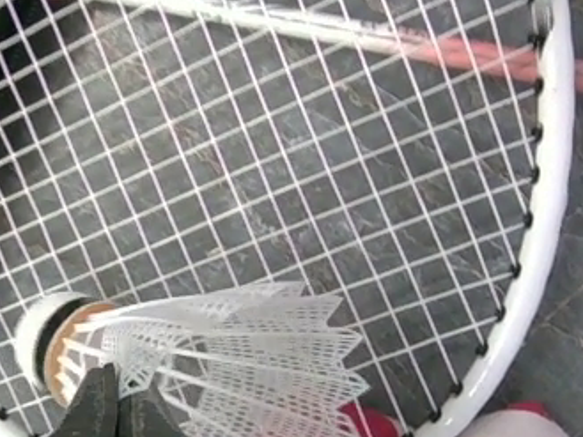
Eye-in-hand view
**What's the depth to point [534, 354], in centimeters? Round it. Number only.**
21

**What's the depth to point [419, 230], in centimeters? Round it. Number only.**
21

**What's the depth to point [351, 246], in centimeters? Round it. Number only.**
21

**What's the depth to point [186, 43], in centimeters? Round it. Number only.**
21

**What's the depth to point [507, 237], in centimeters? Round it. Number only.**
20

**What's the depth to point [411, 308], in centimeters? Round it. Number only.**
21

